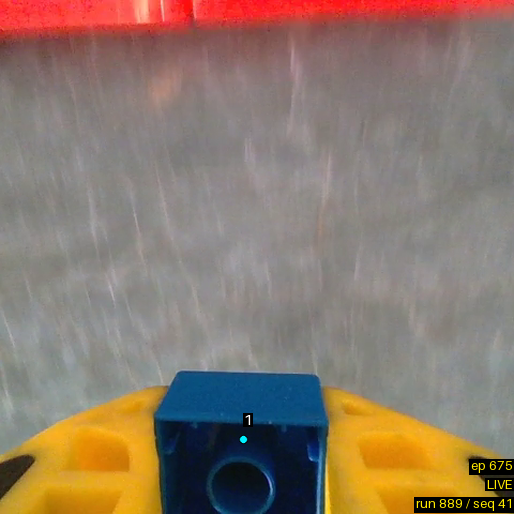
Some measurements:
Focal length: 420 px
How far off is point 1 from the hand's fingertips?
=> 22 millimeters
